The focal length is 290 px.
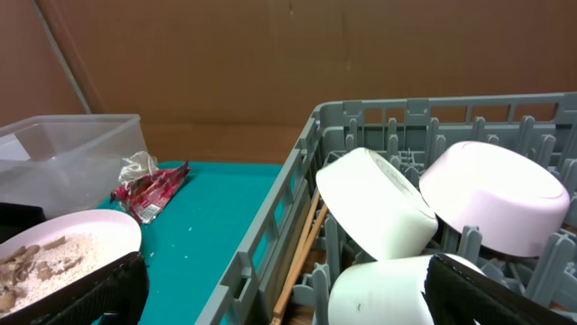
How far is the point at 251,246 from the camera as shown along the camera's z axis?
213 millimetres

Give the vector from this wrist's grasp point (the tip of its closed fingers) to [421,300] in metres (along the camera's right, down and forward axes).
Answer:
(0.068, 0.034, 0.050)

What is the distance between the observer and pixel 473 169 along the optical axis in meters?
0.25

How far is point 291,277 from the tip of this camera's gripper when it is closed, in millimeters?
182

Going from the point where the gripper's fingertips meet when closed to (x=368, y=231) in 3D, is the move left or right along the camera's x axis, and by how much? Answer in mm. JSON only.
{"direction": "right", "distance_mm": 63}

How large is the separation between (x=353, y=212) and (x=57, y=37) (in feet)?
3.26

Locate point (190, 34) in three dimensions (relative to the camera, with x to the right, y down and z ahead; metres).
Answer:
(-0.220, -0.292, 0.673)

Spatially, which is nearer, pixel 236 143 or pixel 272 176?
pixel 272 176

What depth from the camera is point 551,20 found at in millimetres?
454

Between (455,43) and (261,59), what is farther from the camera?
(261,59)

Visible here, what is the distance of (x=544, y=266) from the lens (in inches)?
8.40

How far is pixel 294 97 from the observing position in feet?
2.16

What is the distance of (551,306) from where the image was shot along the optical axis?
0.24 m

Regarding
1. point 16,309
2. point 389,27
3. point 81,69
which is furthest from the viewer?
point 81,69

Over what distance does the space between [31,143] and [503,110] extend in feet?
2.94

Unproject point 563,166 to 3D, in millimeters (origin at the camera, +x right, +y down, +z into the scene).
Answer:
(304, 6, 317)

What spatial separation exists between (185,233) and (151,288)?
86 millimetres

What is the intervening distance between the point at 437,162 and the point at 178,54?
0.64m

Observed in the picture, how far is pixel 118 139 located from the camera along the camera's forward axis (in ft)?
1.62

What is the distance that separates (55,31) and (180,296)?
89.3 cm

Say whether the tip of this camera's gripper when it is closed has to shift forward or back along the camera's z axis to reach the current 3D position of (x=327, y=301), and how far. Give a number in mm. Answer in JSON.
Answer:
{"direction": "forward", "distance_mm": 115}

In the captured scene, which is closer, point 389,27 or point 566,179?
point 566,179

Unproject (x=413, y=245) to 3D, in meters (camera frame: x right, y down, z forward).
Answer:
(0.099, 0.065, 0.226)

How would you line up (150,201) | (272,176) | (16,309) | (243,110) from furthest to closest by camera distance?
(243,110) → (272,176) → (150,201) → (16,309)

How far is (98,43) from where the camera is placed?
2.550ft

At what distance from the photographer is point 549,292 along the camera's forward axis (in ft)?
0.72

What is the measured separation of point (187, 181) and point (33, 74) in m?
0.66
